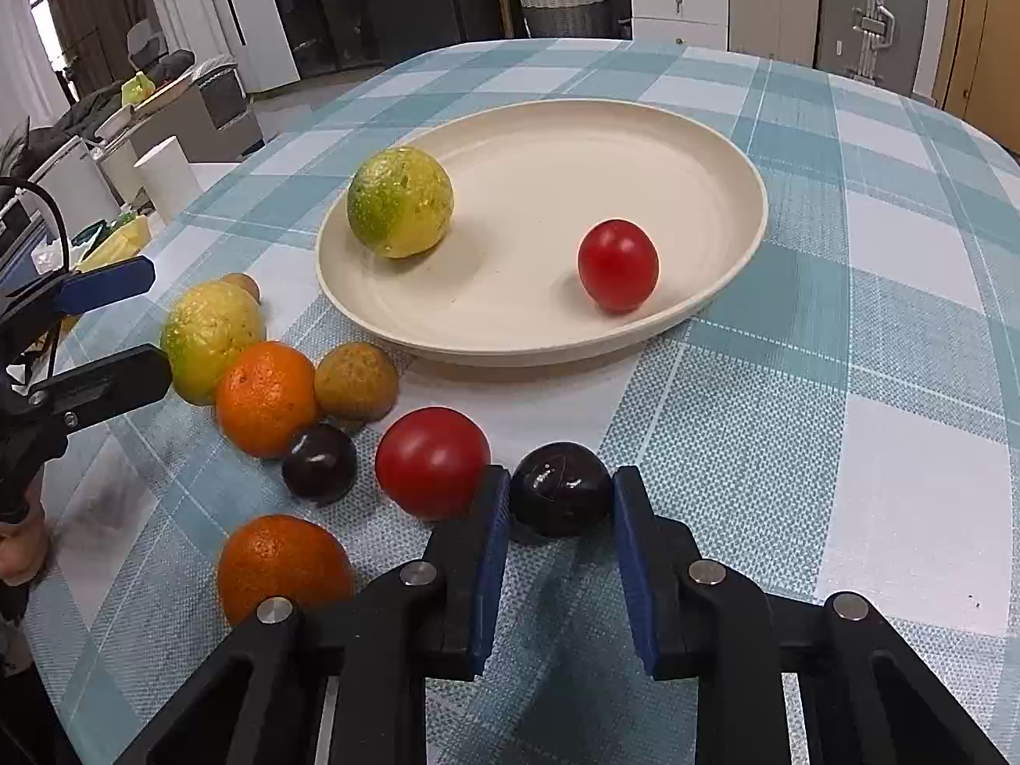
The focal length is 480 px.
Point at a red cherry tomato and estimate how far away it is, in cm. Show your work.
Location: (616, 253)
Opposite edges: (588, 232), (647, 297)
Apparent size = sqrt((647 - 588)^2 + (297 - 232)^2) = 88 px
True size ≈ 3.1 cm
Depth = focal length * true size / apparent size = 480 * 3.1 / 88 = 16.9 cm
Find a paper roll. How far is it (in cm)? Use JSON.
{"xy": [173, 197], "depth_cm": 48.8}
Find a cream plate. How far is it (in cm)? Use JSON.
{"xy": [538, 172], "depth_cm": 25.4}
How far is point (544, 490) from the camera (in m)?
0.120
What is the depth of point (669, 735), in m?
0.093
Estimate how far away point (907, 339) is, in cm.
16.2
